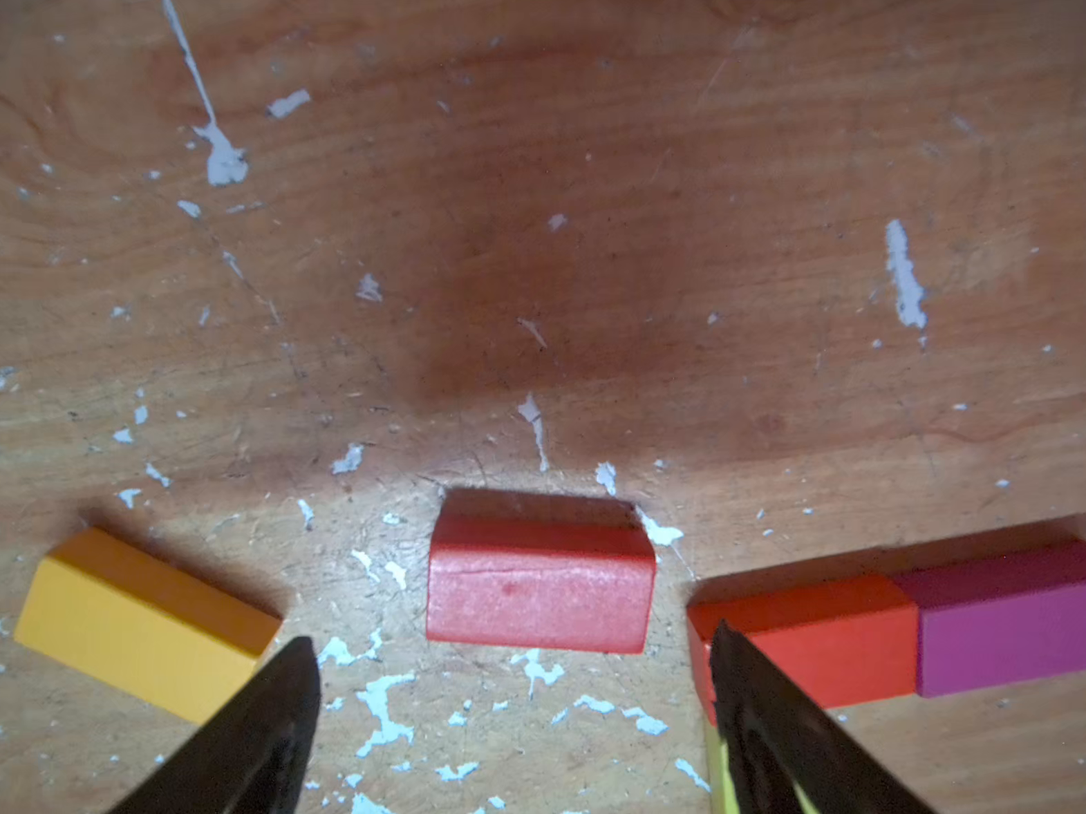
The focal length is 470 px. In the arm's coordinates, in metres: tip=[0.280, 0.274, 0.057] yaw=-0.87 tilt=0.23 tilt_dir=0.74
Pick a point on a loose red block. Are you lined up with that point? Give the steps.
Loose red block: pixel (537, 590)
Going straight down, the gripper lands at: (521, 575)
Gap right in the picture ≈ 0.004 m
Gap up in the picture ≈ -0.005 m
Picture right, in the arm's axes = (cos(yaw), sin(yaw)) = (cos(-0.87), sin(-0.87)) = (0.645, -0.764)
Picture up, in the arm's axes = (-sin(yaw), cos(yaw)) = (0.764, 0.645)
Move = gap right × picture right + gap up × picture up = 0.004 × (0.645, -0.764) + (-0.005) × (0.764, 0.645) = (-0.001, -0.006) m
Target = tip + move = (0.280, 0.274) + (-0.001, -0.006) = (0.279, 0.268) m
Length of the move = √((-0.001)² + (-0.006)²) = 0.006 m
Lined up (within 0.02 m)? 0.006 < 0.02, so yes
